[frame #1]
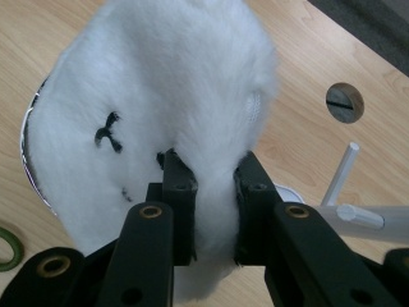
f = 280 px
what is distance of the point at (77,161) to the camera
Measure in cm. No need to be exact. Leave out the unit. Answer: 13
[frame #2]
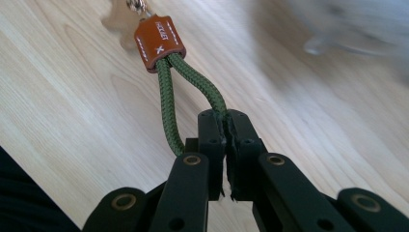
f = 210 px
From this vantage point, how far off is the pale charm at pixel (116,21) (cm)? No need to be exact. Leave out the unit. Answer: 17
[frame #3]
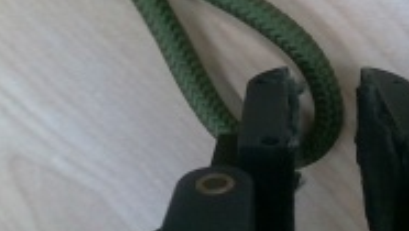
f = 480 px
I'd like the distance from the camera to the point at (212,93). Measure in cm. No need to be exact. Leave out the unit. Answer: 12
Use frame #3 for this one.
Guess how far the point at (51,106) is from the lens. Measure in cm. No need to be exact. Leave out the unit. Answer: 13
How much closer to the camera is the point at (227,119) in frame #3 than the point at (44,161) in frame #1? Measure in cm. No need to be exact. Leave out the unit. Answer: 2
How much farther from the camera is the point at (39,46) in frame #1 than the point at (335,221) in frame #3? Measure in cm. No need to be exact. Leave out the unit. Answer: 14
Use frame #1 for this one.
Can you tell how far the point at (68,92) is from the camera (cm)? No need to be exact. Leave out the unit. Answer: 12
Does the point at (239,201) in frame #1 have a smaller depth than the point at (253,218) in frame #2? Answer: Yep.
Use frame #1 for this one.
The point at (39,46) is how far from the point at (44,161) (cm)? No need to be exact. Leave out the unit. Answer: 18
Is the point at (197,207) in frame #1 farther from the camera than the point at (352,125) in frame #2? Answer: Nope.
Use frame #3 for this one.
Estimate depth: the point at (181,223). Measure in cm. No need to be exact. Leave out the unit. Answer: 7
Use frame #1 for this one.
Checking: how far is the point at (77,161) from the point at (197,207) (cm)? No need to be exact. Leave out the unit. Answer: 7
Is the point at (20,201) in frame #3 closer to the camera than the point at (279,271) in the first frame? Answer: Nope.
